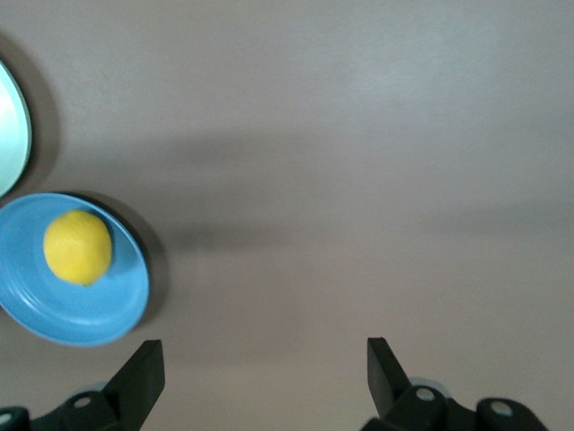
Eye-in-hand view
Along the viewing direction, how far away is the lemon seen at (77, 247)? The lemon seen at (77, 247) sits about 0.361m away.
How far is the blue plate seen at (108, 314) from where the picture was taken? Approximately 0.429m.
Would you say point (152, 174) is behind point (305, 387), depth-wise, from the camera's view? No.
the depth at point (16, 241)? 0.410m.
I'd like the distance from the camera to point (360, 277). Approximately 0.411m.
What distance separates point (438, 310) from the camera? It's about 0.417m away.
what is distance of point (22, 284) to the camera About 0.426m from the camera.
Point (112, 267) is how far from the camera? Close to 0.413m.
